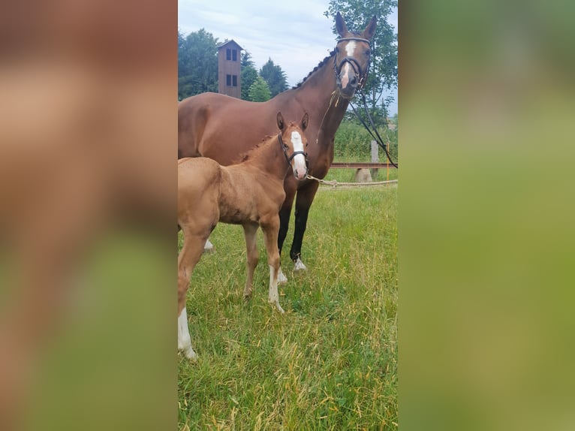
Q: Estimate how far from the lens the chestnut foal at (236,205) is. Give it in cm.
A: 355
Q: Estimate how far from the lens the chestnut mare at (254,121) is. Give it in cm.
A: 428
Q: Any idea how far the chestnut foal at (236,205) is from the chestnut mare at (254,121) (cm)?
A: 101
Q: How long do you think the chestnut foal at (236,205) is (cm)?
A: 183
